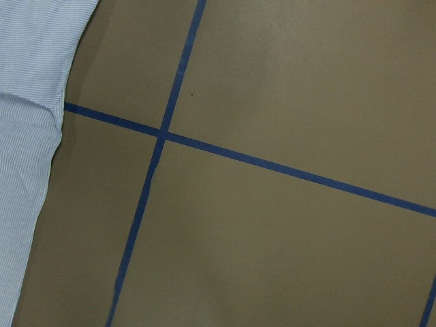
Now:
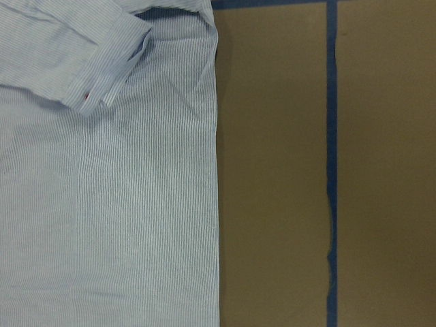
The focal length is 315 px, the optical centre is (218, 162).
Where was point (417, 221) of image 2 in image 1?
[175, 319]
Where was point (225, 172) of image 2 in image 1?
[38, 247]
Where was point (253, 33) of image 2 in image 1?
[94, 142]
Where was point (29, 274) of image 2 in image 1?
out of view
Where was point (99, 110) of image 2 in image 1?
out of view
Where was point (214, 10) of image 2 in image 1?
[67, 113]
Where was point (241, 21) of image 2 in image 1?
[87, 129]
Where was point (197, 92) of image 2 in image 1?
[33, 175]
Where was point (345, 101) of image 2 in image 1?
[148, 218]
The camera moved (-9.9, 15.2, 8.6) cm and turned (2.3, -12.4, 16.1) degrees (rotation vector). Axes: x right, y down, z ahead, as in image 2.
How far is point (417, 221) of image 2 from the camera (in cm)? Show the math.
Match in image 1: (175, 319)
Lens distortion: small
Corrected for the turn = (175, 319) rotated by (-2.3, 12.4, -16.1) degrees = (291, 333)
Disparity in x = 291 - 417 = -126 px
Pixels from centre = 291 - 218 = 73 px
Depth = (focal length × move right - pixels from centre × move ahead) / disparity = (315 × (-9.9) - 73 × 8.6) / (-126) = (-3118.5 - 627.8) / (-126) = -3746.3 / (-126) = 29.7 cm
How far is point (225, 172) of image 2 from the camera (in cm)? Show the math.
Match in image 1: (38, 247)
Lens distortion: small
Corrected for the turn = (38, 247) rotated by (-2.3, 12.4, -16.1) degrees = (146, 287)
Disparity in y = 287 - 172 = 115 px
Pixels from centre = 287 - 162 = 125 px
Depth = (focal length × move down - pixels from centre × move ahead) / disparity = (315 × 15.2 - 125 × 8.6) / 115 = (4788 - 1075) / 115 = 3713 / 115 = 32.3 cm
